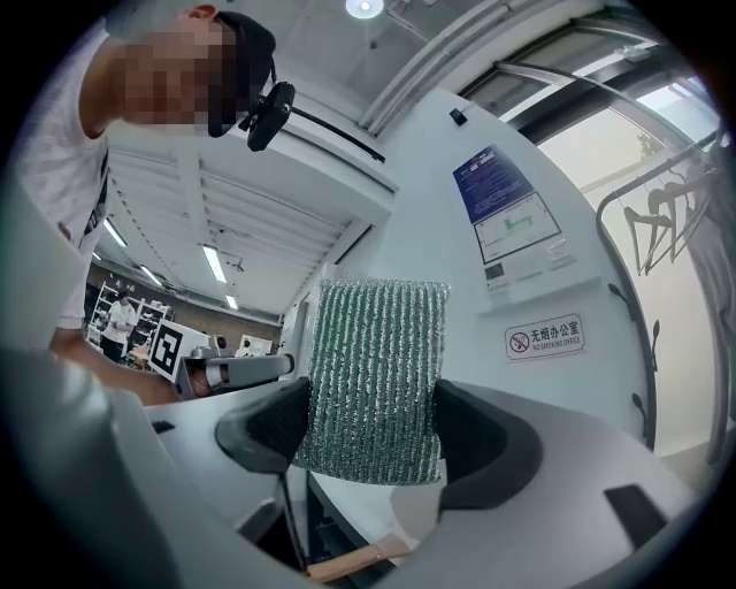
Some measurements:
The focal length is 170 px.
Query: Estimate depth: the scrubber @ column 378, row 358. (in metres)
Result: 0.085 m
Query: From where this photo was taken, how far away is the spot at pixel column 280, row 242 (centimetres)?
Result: 227.2 cm
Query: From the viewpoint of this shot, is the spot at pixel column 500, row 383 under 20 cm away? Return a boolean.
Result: false
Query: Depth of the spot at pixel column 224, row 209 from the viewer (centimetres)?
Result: 165.5 cm
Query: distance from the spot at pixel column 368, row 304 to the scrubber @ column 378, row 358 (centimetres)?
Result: 2.9 cm
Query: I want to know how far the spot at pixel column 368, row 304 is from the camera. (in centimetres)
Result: 9.4 cm
